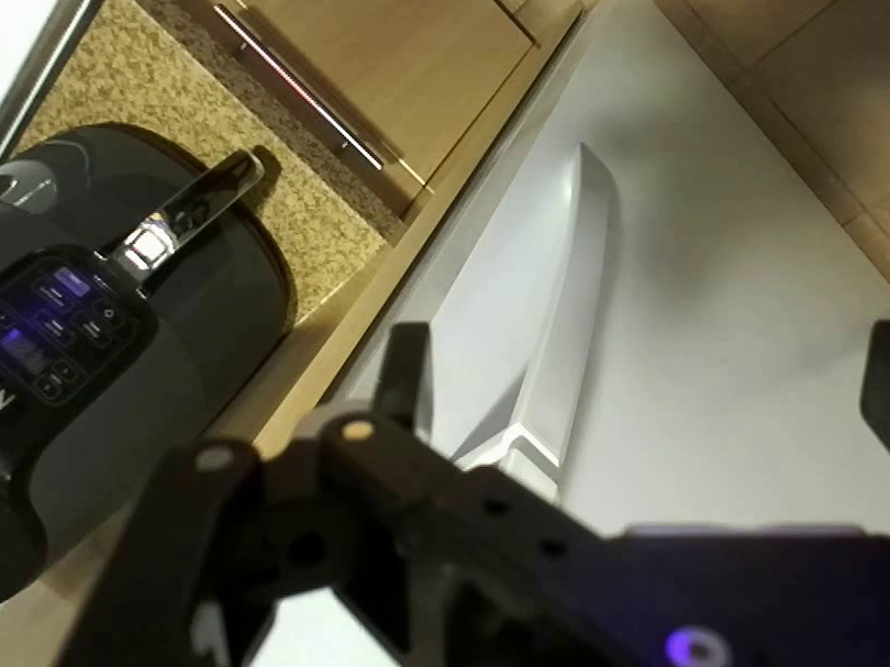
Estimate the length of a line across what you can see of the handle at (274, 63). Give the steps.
True size ≈ 21.2 cm
Endpoints: (214, 6), (383, 166)
Size in the image = √((383 − 214)² + (166 − 6)²) = 233 px
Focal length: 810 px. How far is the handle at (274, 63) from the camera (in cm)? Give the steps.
Depth = focal length × true size / size in the image = 810 × 21.2 / 233 = 73.7 cm
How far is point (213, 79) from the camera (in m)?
0.683
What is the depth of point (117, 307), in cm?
56.3
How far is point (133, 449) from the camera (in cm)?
56.9
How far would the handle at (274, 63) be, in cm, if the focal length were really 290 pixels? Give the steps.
Depth = focal length × true size / size in the image = 290 × 21.2 / 233 = 26.4 cm
